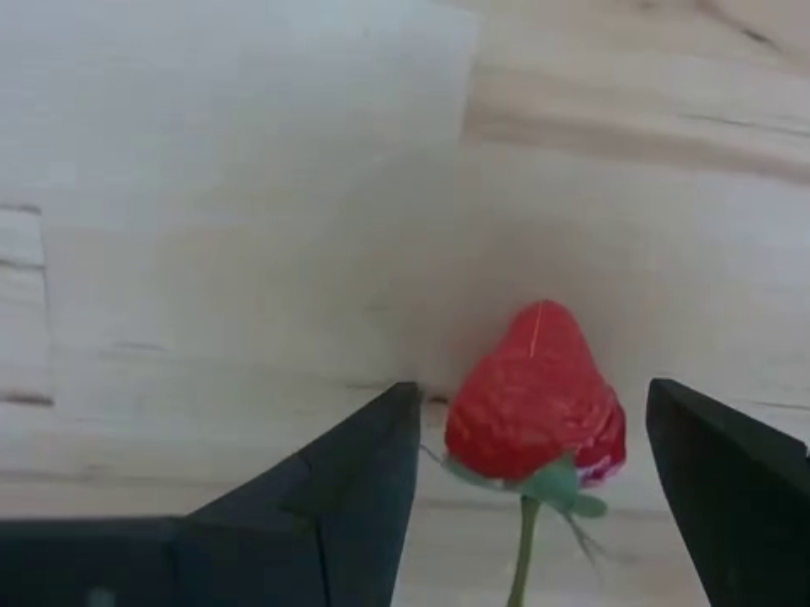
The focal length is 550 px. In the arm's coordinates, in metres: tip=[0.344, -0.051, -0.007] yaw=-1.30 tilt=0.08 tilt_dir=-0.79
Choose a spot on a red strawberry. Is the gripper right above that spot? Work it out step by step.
Red strawberry: pixel (530, 405)
Spot straight below the gripper: (536, 400)
Error right in the picture ≈ -0.005 m
Error up in the picture ≈ 0.010 m
Picture right, in the arm's axes = (cos(yaw), sin(yaw)) = (cos(-1.30), sin(-1.30)) = (0.267, -0.964)
Picture up, in the arm's axes = (-sin(yaw), cos(yaw)) = (0.964, 0.267)
Move = error right × picture right + error up × picture up = -0.005 × (0.267, -0.964) + 0.010 × (0.964, 0.267) = (0.008, 0.007) m
Goal = tip + move = (0.344, -0.051) + (0.008, 0.007) = (0.352, -0.044) m
Distance to move = √(0.008² + 0.007²) = 0.011 m
Lined up (within 0.02 m)? 0.011 < 0.02, so yes
